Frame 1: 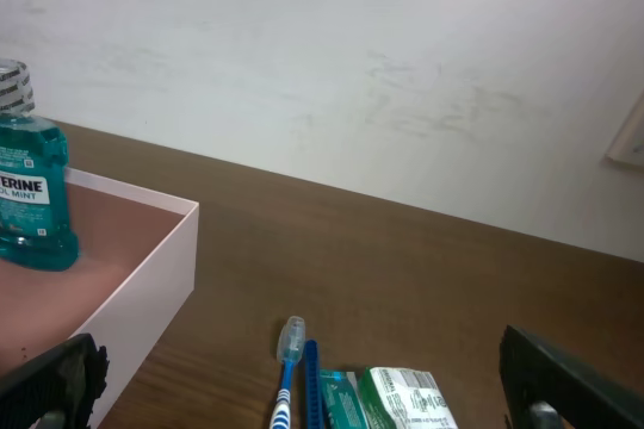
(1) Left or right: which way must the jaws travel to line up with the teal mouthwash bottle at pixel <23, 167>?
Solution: left
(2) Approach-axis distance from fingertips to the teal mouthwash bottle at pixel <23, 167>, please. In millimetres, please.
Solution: 209
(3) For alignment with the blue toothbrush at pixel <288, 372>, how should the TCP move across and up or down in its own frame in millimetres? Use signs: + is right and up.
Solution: 1, -161
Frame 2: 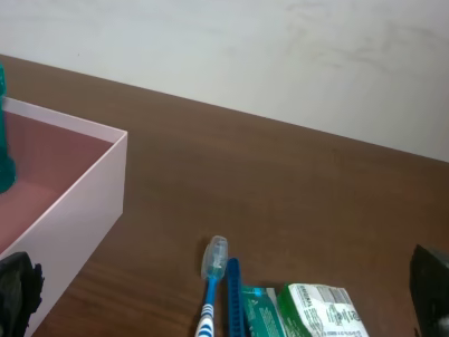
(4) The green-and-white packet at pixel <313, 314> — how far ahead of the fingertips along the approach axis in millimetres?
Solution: 111
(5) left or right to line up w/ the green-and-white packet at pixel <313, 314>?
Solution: right
